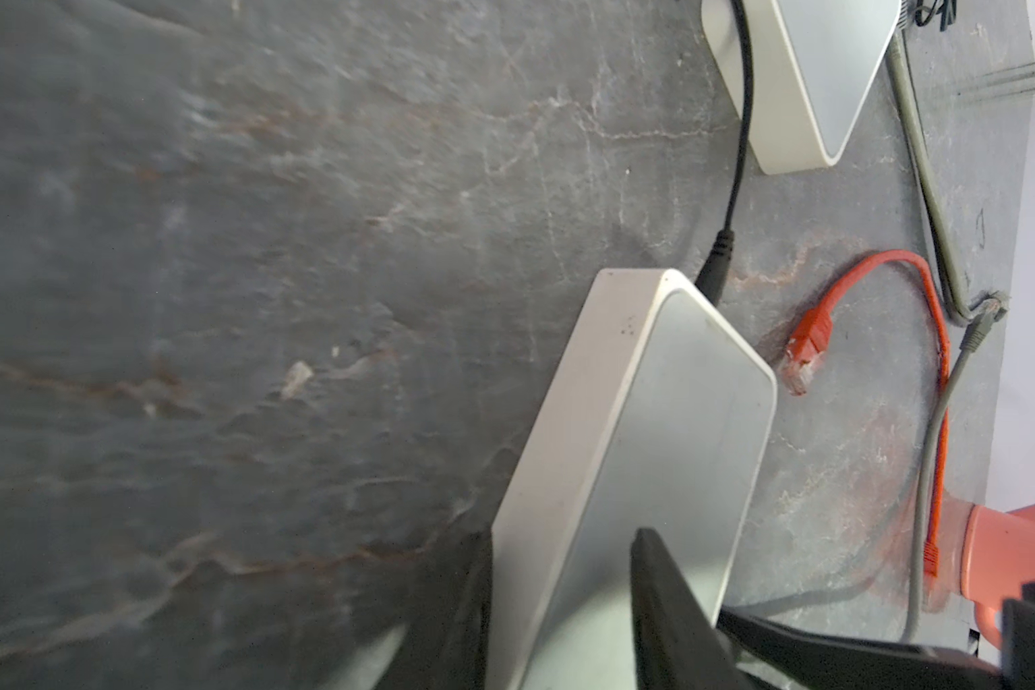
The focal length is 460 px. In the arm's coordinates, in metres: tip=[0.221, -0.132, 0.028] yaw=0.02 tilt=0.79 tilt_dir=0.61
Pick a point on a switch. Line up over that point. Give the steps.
Switch: at (655, 429)
Where the gripper would land: (548, 564)
Gap right in the image ≈ 0.024 m
Gap up in the image ≈ 0.024 m
Image right, in the arm's axes = (cos(yaw), sin(yaw)) = (cos(0.02), sin(0.02)) = (1.000, 0.020)
Image up, in the arm's axes = (-sin(yaw), cos(yaw)) = (-0.020, 1.000)
Move = gap right · image right + gap up · image up = 0.024 · (1.000, 0.020) + 0.024 · (-0.020, 1.000) = (0.024, 0.024) m
Target = tip + move = (0.221, -0.132) + (0.024, 0.024) = (0.245, -0.108) m
Length of the move = √(0.024² + 0.024²) = 0.034 m
Lined up already (within 0.02 m)? 0.034 ≥ 0.02, so no
